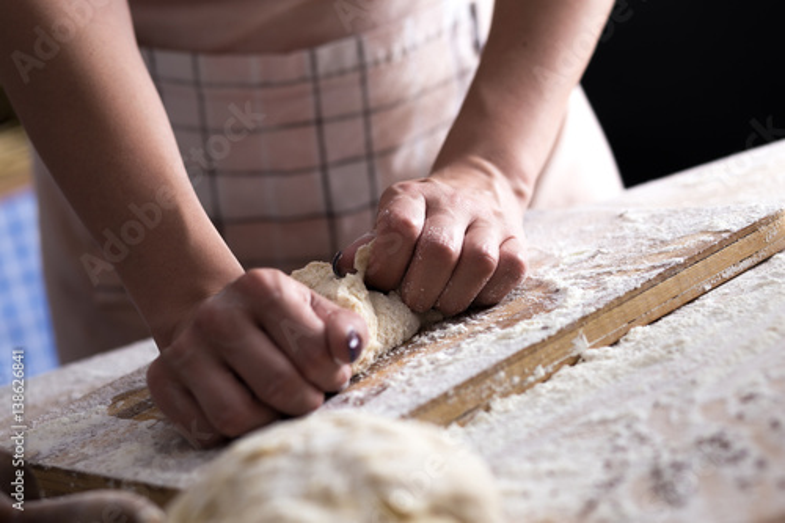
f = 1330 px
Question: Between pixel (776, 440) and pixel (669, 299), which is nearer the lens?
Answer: The nearer one is pixel (776, 440).

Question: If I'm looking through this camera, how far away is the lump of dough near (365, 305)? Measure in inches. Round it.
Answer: Estimated at 24 inches.

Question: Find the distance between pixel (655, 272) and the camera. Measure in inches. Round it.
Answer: Maybe 24 inches.

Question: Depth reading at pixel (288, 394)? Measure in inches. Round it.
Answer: Depth: 21 inches.

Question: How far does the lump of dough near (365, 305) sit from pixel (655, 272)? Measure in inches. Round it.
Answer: Best guess: 5 inches.

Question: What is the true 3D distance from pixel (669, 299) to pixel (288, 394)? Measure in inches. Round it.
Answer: Around 8 inches.

